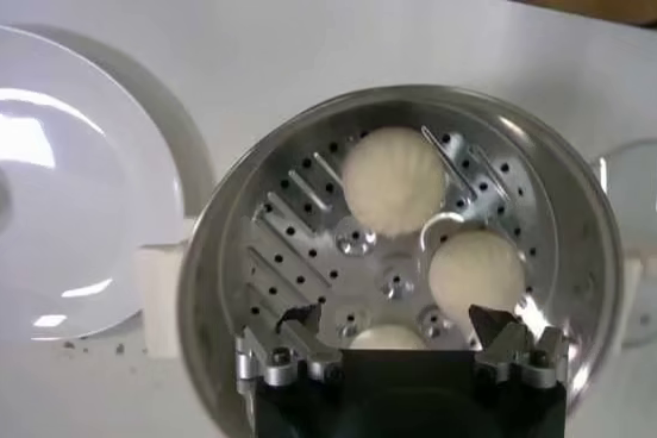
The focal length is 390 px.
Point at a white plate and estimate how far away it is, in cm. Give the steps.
Location: (89, 200)
Endpoints: (88, 62), (88, 333)
Apparent size = 333 - 62 = 271 px
Real size ≈ 29.7 cm
Depth = focal length * real size / apparent size = 390 * 29.7 / 271 = 42.7 cm
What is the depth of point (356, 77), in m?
0.417
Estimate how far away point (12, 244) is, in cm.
41.7
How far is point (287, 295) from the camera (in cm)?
32.2
